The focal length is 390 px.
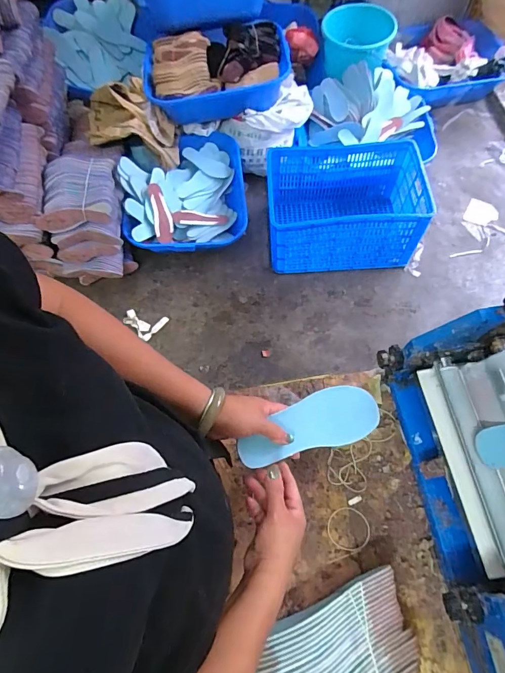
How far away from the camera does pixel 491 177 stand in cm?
184.4

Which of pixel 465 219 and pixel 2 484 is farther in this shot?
pixel 465 219

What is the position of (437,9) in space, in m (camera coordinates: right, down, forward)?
(1.015, -1.788, 2.138)

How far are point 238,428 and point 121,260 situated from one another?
1236 mm

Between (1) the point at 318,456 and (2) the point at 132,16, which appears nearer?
(1) the point at 318,456

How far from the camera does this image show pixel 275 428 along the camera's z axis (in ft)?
1.637

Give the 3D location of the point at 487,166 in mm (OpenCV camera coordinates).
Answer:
(1116, -806, 1855)

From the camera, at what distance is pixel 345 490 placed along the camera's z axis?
66.8 centimetres

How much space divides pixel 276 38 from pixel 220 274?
39.43 inches

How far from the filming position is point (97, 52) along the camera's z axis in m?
1.836

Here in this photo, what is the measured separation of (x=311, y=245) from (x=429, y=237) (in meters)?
0.552

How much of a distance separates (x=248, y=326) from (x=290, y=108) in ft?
3.238

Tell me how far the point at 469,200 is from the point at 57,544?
2057 mm

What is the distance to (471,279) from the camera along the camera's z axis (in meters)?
1.611

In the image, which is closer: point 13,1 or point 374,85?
point 13,1

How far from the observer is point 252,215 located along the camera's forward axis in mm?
1750

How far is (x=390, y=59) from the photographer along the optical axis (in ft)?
6.311

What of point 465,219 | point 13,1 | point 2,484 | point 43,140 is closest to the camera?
point 2,484

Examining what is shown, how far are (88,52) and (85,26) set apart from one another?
0.528ft

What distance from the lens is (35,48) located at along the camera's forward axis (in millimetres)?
1414

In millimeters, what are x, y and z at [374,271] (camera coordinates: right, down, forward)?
(515, -274, 1646)

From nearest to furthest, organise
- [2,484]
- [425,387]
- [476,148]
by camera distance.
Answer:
[2,484] < [425,387] < [476,148]

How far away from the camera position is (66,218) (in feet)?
4.550
